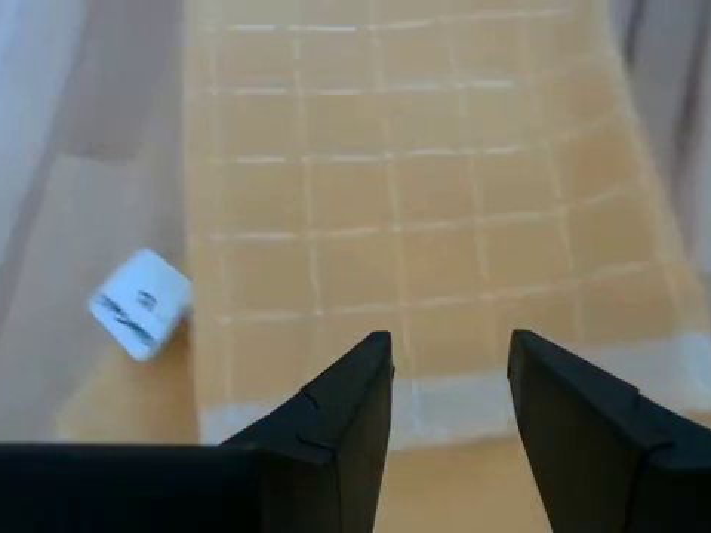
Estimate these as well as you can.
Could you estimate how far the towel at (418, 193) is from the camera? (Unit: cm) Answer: 22.3 cm.
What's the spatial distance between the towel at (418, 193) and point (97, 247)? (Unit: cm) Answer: 15.7 cm.
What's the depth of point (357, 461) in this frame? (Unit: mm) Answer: 70 mm.
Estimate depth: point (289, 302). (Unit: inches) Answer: 8.6 in.
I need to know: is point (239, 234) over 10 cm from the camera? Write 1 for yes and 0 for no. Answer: 1
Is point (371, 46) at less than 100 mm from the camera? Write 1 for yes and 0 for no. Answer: 0
